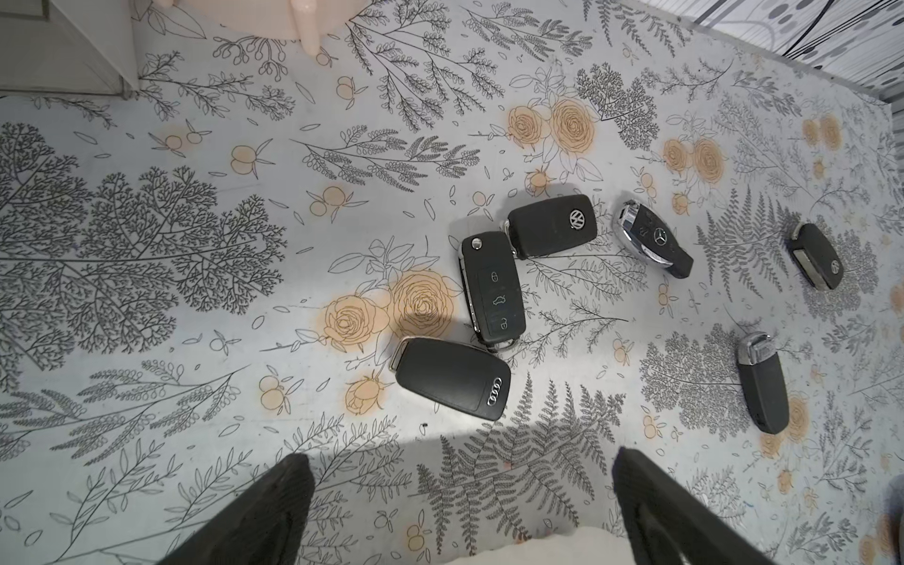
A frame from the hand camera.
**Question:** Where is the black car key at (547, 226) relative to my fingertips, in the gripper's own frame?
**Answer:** 5.9 cm right / 2.6 cm up / 14.0 cm forward.

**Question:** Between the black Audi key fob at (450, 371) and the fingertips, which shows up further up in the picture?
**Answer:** The black Audi key fob at (450, 371).

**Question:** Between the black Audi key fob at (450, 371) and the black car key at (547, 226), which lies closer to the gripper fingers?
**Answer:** The black Audi key fob.

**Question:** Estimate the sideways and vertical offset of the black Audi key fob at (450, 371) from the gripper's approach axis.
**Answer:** 0.4 cm left / 3.2 cm down.

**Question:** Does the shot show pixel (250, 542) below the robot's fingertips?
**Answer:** Yes.

